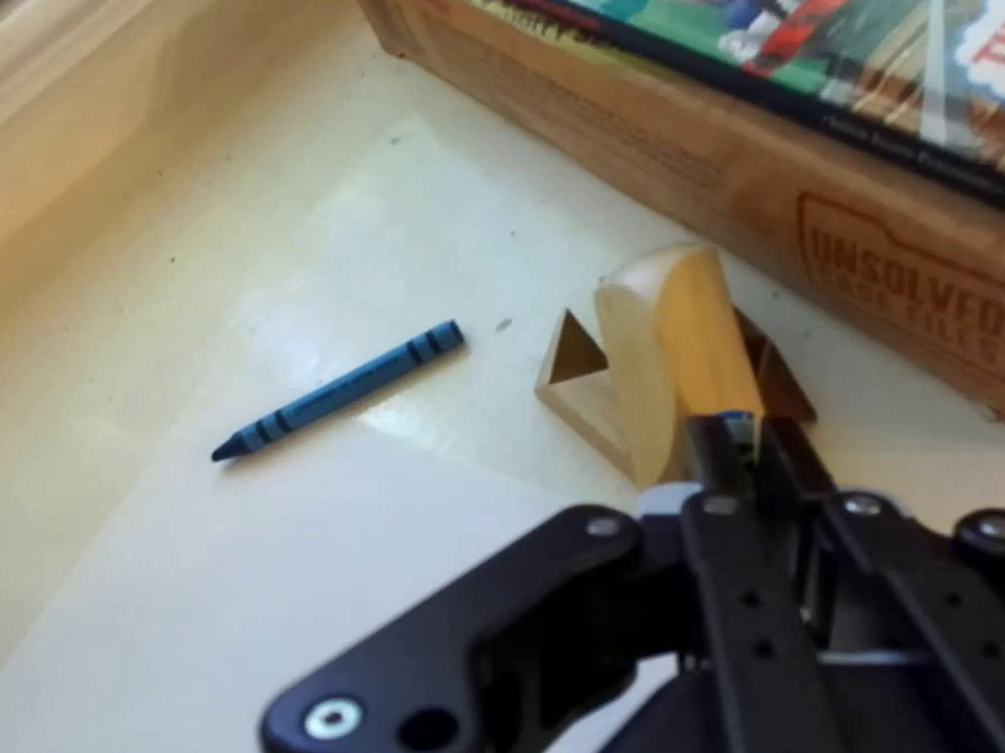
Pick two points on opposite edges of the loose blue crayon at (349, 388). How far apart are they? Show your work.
True size ≈ 8.5 cm
Edges: (213, 458), (460, 331)
Size in the image = √((460 − 213)² + (458 − 331)²) = 278 px
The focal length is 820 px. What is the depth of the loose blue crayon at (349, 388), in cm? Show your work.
Distance from the camera = focal length × true size ÷ size in the image = 820 × 8.5 ÷ 278 = 25.1 cm
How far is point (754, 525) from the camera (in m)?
0.12
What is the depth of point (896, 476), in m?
0.20
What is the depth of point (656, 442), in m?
0.18
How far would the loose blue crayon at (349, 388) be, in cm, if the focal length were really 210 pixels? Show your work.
Distance from the camera = focal length × true size ÷ size in the image = 210 × 8.5 ÷ 278 = 6.4 cm
